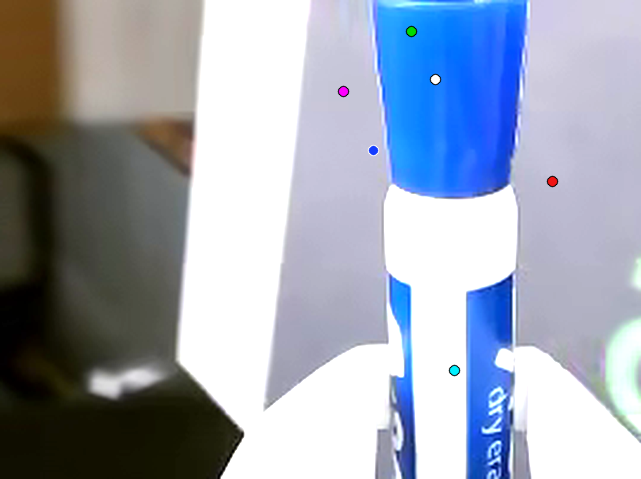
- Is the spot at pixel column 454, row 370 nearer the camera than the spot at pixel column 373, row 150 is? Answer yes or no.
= yes
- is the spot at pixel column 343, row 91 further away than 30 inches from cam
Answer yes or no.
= no
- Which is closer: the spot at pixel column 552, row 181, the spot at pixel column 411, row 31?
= spot at pixel column 411, row 31
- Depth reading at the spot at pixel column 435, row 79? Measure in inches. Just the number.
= 4.0
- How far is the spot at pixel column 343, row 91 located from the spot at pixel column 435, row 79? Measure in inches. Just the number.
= 9.3
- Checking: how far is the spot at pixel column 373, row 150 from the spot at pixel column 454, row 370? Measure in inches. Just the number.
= 8.4
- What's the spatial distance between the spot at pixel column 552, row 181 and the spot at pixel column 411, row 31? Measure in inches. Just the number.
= 6.4
